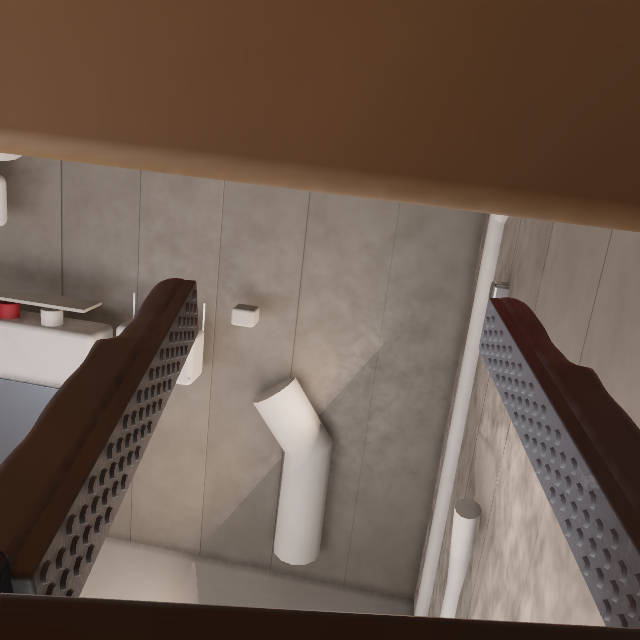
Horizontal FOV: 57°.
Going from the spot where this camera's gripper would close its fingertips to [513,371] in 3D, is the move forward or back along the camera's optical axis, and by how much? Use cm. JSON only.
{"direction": "back", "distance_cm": 2.9}

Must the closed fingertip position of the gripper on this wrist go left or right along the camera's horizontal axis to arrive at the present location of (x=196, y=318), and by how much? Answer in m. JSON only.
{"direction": "left", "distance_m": 0.040}

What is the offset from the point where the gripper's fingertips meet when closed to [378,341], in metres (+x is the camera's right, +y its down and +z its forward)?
(0.200, 0.077, 1.905)

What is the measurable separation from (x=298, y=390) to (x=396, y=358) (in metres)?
0.37

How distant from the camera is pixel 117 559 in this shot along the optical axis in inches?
92.40

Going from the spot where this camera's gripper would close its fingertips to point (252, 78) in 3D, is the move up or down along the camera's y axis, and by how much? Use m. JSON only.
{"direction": "up", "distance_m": 0.023}

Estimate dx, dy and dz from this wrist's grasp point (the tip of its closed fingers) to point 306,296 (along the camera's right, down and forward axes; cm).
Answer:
(-5.3, -8.1, 190.4)

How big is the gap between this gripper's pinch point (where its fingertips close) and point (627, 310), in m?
0.57

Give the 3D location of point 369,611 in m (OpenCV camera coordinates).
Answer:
(0.187, 1.102, 2.229)

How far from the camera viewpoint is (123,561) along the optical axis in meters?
2.34

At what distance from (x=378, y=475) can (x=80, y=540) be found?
7.222 feet

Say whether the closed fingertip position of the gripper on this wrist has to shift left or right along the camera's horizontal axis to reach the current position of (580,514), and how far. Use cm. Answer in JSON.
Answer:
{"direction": "right", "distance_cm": 3.8}

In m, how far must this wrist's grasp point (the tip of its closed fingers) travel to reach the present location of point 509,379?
0.05

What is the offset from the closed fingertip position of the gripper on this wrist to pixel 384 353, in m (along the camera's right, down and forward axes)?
(0.222, 0.120, 1.913)

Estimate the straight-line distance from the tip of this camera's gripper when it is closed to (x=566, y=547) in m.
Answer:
0.68

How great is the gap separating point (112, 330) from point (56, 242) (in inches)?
15.75

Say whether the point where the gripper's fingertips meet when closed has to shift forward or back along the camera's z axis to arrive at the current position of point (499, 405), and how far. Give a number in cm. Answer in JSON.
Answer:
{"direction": "forward", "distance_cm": 106.9}

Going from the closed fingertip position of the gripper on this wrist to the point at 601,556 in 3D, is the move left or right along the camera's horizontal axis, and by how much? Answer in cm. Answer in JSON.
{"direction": "right", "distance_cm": 3.8}

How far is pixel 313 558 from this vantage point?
2236mm

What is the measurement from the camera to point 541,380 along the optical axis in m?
0.12
